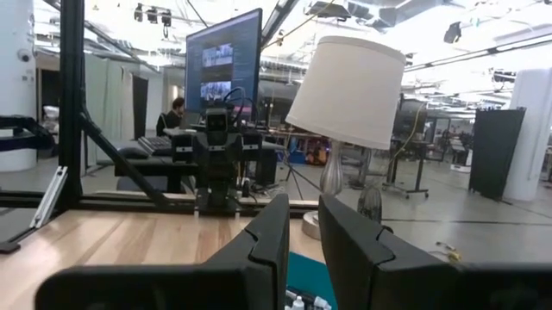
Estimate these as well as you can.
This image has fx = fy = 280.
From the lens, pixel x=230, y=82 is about 1.2 m away.
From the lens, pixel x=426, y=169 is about 5.3 m away.
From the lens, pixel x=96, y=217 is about 0.7 m away.
